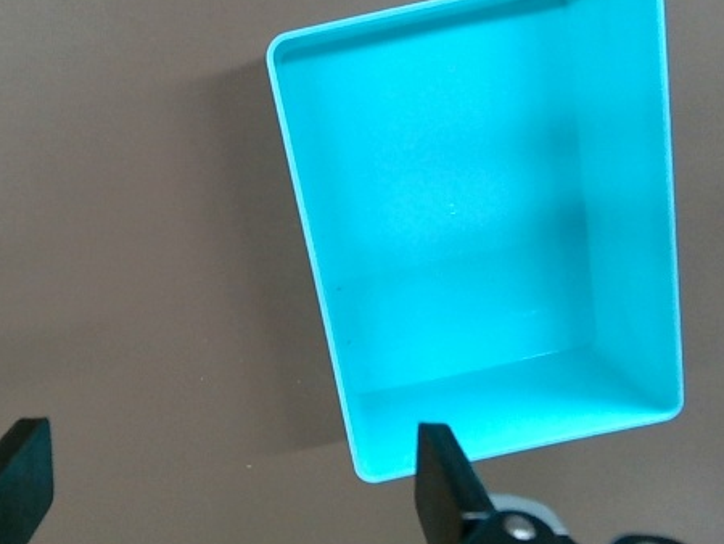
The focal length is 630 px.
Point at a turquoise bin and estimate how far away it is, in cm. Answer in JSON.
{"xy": [478, 136], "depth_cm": 48.7}
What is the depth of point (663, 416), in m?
0.441
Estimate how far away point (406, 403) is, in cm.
52.2
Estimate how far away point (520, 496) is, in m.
0.571
